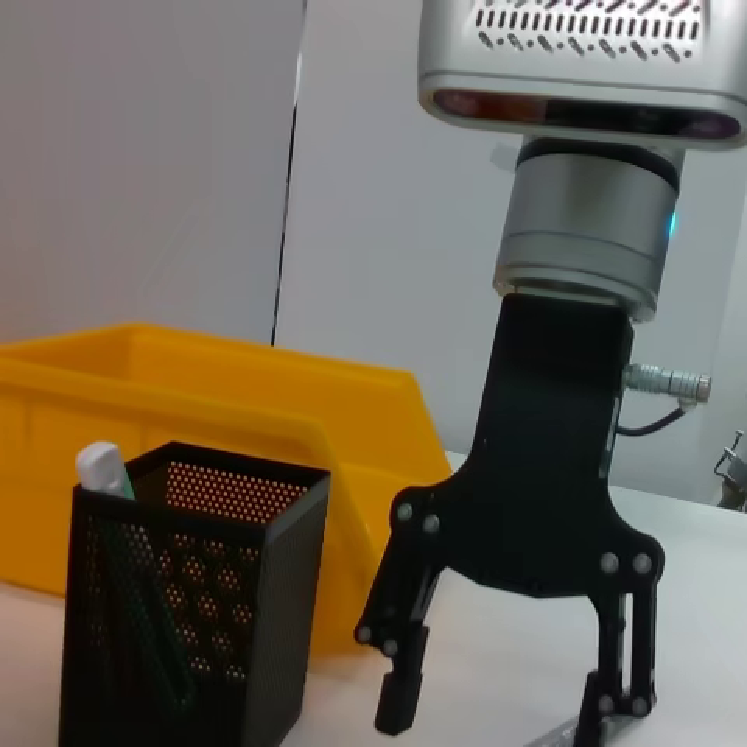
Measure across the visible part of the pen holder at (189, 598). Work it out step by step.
Real size ≈ 9.3 cm
Edge pixels: (67, 591), (313, 606)
Apparent size = sqrt((313 - 67)^2 + (606 - 591)^2) = 246 px
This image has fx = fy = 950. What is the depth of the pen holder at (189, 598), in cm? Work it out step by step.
Distance from the camera = focal length * real size / apparent size = 950 * 9.3 / 246 = 35.9 cm
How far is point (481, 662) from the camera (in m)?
0.480
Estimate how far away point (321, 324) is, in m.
0.880
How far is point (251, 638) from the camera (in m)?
0.335
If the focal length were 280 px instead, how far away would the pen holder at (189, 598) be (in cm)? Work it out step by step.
Distance from the camera = focal length * real size / apparent size = 280 * 9.3 / 246 = 10.6 cm
